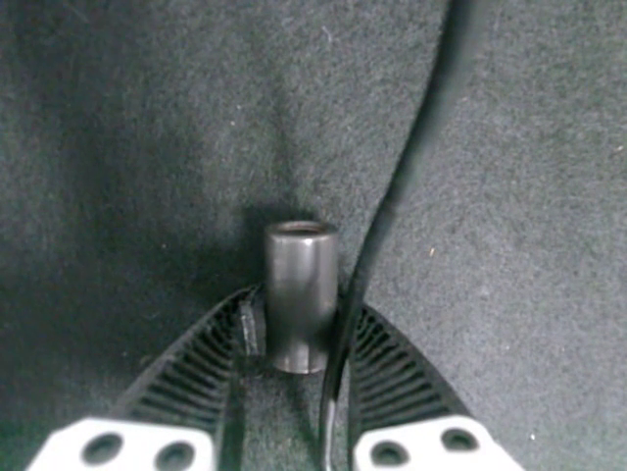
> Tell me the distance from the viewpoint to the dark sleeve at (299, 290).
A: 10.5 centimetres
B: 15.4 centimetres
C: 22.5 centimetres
A
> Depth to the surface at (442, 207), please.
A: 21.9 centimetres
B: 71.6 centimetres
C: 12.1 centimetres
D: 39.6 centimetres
C
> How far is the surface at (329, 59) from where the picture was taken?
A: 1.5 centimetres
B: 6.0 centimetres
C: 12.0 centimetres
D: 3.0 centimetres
C
